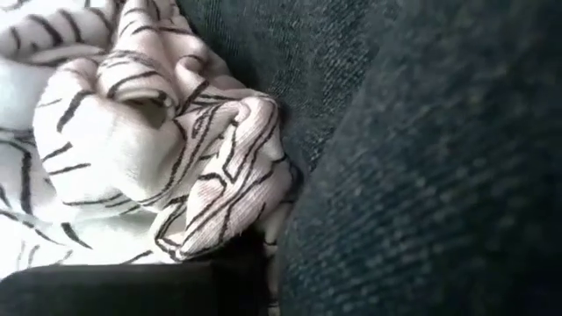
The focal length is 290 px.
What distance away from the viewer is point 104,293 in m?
0.035

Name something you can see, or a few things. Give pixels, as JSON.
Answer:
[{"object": "white cloth", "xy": [132, 132]}]
